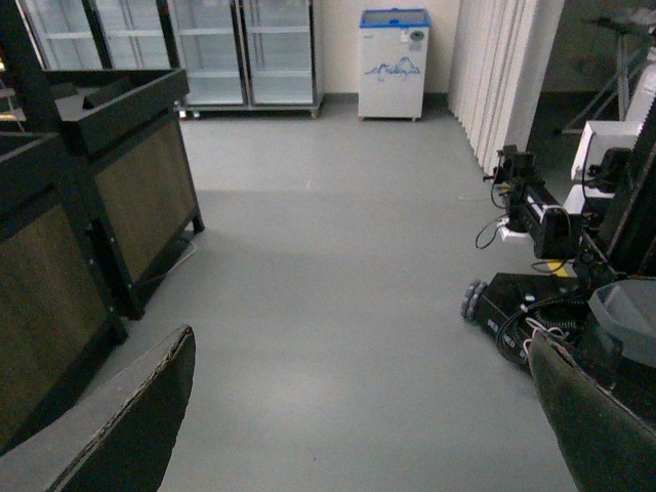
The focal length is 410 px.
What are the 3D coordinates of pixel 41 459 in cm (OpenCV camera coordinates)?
(-4.3, 3.1, 6.0)

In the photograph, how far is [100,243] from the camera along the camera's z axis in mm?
1196

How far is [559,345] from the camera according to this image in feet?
0.29

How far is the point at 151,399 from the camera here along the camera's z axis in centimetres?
7.9

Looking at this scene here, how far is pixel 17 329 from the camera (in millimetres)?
923

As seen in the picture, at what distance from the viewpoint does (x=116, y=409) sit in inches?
2.76

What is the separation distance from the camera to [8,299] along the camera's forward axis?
2.965ft

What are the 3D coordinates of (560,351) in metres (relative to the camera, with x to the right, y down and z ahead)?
(0.050, 0.022, 0.088)

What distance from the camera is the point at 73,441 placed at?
0.209ft

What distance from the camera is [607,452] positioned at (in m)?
0.07

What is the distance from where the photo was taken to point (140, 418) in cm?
7.6

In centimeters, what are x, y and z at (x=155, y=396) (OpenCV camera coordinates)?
(-3.4, 2.9, 8.0)
